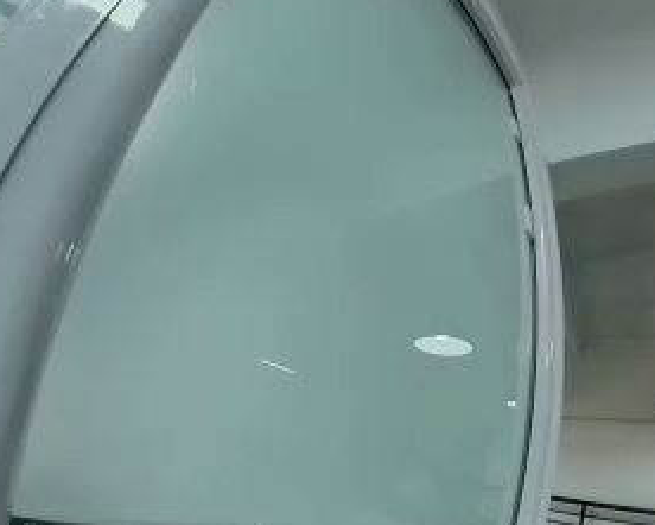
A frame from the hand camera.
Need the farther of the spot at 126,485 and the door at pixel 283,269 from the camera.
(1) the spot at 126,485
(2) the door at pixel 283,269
(2) the door at pixel 283,269

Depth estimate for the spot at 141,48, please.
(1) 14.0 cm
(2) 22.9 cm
(1) 14.0 cm

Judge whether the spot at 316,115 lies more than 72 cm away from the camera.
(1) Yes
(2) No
(2) No

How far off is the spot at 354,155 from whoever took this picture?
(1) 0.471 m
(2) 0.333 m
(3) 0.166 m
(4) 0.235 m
(2) 0.333 m

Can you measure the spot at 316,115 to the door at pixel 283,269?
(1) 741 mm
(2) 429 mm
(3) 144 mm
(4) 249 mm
(3) 144 mm

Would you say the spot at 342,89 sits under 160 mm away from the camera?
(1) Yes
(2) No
(2) No

